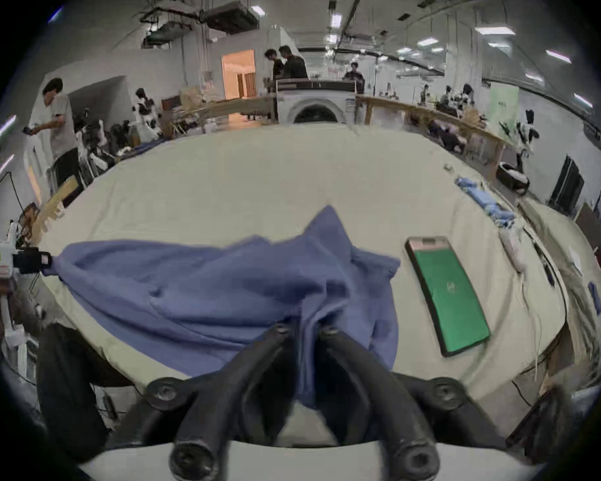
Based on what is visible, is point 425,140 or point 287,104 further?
point 287,104

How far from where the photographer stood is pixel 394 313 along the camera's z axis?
16.8 cm

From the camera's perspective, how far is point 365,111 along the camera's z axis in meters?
1.159

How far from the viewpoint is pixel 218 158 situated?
51.3 cm

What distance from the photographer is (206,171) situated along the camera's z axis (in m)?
0.445

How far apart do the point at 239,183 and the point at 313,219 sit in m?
0.206

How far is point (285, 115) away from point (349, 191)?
124.7 centimetres

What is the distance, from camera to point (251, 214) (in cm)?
29.8

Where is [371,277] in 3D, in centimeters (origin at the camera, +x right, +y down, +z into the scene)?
(7.8, 4.1, 19.4)

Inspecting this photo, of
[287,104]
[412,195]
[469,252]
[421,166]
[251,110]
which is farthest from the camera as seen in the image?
[251,110]

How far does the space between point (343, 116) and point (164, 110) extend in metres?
5.068

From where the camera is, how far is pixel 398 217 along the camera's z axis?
28.5 centimetres

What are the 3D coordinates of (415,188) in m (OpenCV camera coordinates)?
(0.257, -0.116, 0.357)

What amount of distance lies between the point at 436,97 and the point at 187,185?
709.8 cm

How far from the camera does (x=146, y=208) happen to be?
13.22 inches

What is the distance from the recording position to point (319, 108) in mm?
1177

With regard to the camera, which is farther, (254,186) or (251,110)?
(251,110)

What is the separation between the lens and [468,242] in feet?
0.774

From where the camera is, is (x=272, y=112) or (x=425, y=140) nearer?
(x=425, y=140)

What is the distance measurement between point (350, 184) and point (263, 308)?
0.988 ft

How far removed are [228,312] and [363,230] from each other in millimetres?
209

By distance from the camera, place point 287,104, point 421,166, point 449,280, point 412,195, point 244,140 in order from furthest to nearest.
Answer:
point 287,104, point 244,140, point 421,166, point 412,195, point 449,280

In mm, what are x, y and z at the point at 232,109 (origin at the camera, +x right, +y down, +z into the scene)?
(-594, -1110, 1281)
